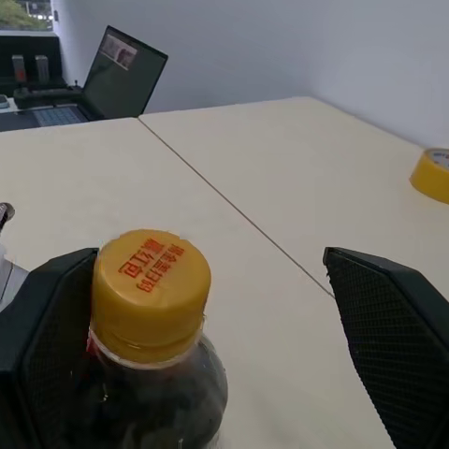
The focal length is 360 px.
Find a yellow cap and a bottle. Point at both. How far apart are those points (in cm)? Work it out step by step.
Yellow cap: at (152, 281), depth ≈ 8.2 cm
Bottle: at (152, 390), depth ≈ 9.4 cm
Offset in the image plane ≈ 3.0 cm
Depth offset = 9.4 − 8.2 = 1.2 cm
Straight-line distance = √(offset in the image plane² + depth offset²) = √(3.0² + 1.2²) = 3.2 cm
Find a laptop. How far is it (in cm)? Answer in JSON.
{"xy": [126, 56], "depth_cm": 85.2}
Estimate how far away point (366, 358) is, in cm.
8.2
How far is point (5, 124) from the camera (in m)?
0.85
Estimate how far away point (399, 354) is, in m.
0.07
